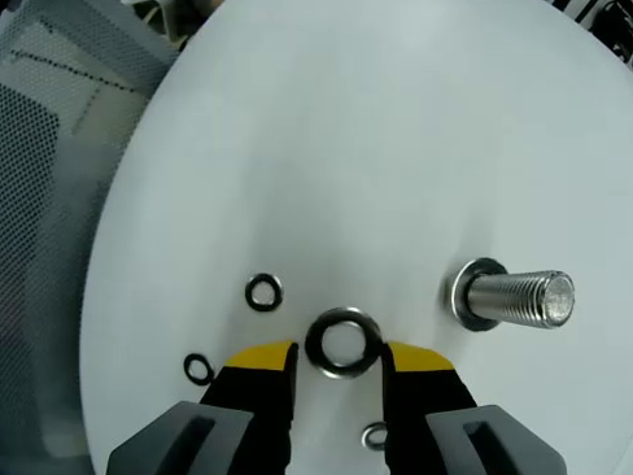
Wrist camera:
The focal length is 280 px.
- depth from camera for the large washer located at (343, 316)
Answer in centimeters.
= 12.6
- I want to know how far the point at (161, 83) is from the camera. Answer in centimeters.
= 15.9
- Quick check: how far is the large washer located at (343, 316) from the point at (419, 247) (centimeters)?
= 5.0
- What distance is the point at (349, 308) from the camera at (centimeters)?
= 12.6
- Looking from the camera, how much further away is the point at (442, 27) than the point at (311, 413) (centimeters)?
= 3.2
- How far back from the lens is the point at (419, 247) (centimeters)?
= 12.9
- Give me the range from the camera to the point at (449, 186). Answer in centimeters.
= 13.2
- how far is it the point at (442, 27) to the point at (161, 83)
Answer in centimeters.
= 22.1
